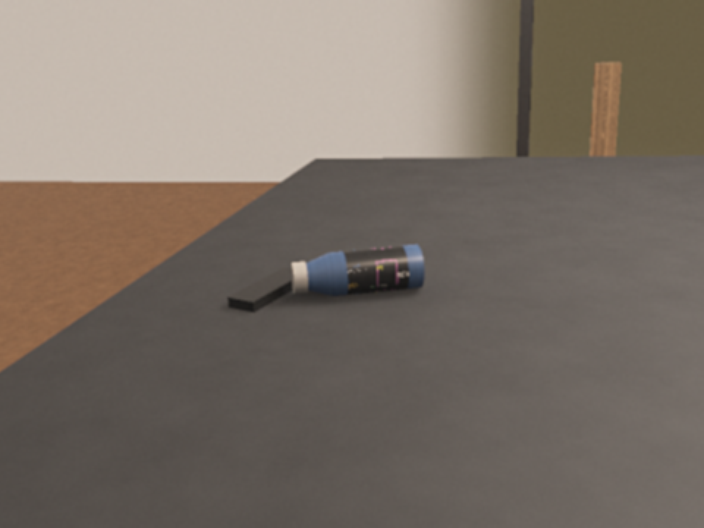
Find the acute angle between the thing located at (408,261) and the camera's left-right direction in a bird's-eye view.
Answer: 10 deg
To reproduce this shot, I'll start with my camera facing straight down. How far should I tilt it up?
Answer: 72 deg
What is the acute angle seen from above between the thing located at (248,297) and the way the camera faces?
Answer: 30 deg
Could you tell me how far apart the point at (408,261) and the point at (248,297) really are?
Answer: 15.6cm
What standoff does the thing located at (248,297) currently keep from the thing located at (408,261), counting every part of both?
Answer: 0.7cm
